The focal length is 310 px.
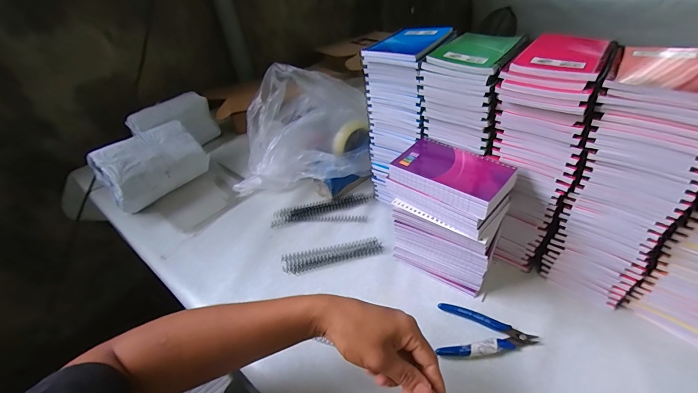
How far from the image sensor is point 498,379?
36.4 centimetres

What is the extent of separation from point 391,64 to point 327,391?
16.38 inches

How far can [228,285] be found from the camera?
49.7cm

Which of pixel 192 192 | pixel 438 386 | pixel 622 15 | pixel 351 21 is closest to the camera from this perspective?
pixel 438 386

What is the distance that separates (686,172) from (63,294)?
53.55 inches

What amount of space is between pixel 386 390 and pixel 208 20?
1301 mm

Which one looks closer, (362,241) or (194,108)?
(362,241)

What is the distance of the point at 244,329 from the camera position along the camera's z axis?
29.1 centimetres

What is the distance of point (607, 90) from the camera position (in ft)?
0.981

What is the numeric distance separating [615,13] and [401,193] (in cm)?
213.5

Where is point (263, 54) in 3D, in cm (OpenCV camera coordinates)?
(-31.5, -52.4, 116.2)

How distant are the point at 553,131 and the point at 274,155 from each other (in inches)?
16.96

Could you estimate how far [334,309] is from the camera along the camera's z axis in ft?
0.974

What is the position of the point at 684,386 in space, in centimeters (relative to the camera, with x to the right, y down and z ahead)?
(36.6, 20.7, 34.3)

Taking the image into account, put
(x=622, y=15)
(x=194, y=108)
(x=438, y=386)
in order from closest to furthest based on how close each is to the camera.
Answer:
1. (x=438, y=386)
2. (x=194, y=108)
3. (x=622, y=15)

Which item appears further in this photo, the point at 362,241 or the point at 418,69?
the point at 362,241

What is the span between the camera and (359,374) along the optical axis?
37.7cm

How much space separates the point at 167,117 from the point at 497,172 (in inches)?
27.68

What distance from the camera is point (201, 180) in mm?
734

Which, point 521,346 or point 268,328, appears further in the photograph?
point 521,346

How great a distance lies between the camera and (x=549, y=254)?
17.10 inches

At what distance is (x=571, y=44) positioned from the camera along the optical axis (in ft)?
1.245

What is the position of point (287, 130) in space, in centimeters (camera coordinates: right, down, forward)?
(-11.3, -12.2, 57.9)
